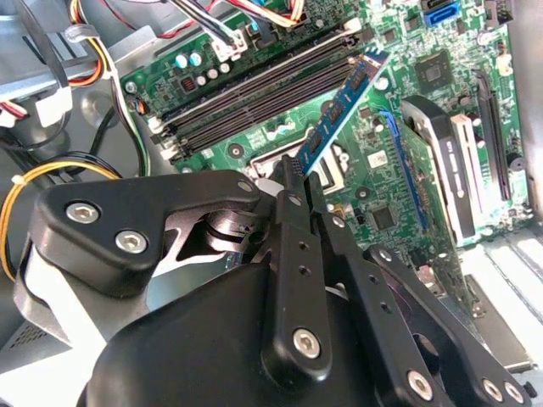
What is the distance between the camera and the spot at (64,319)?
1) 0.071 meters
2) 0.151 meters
1)
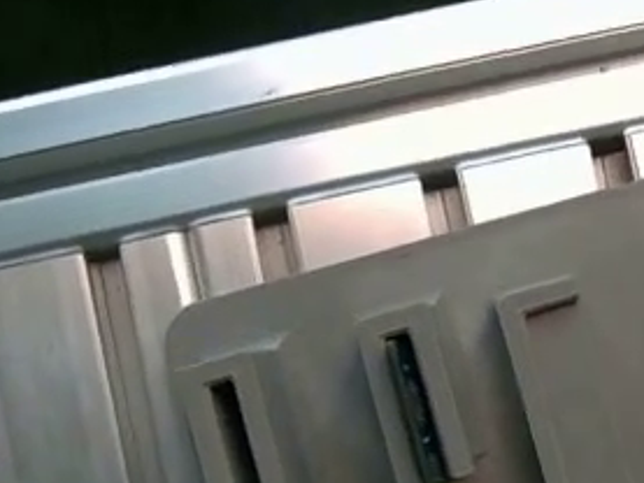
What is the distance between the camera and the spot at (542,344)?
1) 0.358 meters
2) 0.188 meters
2)
